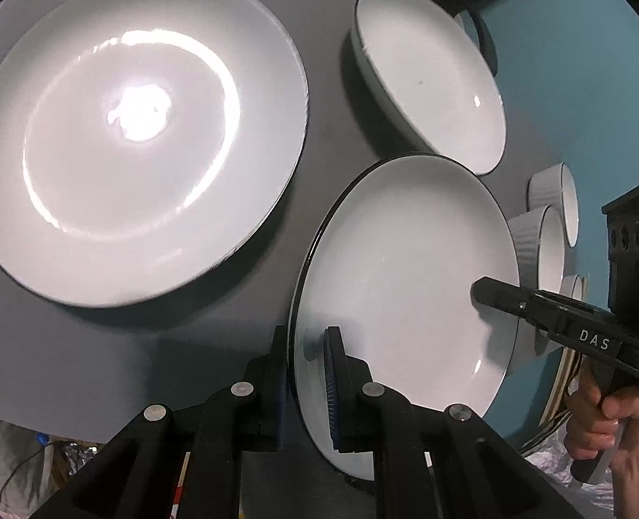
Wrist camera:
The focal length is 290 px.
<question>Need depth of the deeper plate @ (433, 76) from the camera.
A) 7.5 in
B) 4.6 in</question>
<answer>A)</answer>
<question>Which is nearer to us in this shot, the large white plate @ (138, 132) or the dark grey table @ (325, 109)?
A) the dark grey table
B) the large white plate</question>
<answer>B)</answer>
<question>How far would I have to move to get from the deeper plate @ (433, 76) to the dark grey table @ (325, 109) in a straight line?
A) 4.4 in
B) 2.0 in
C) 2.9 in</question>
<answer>A)</answer>
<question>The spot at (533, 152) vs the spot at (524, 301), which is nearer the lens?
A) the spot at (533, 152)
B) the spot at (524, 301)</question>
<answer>B)</answer>
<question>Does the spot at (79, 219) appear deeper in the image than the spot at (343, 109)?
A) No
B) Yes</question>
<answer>A)</answer>
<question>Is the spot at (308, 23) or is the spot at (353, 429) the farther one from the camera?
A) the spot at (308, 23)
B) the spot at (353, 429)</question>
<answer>A)</answer>
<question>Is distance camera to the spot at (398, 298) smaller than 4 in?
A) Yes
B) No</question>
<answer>B)</answer>
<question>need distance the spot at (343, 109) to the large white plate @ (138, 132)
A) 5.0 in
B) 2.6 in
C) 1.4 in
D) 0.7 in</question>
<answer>A)</answer>
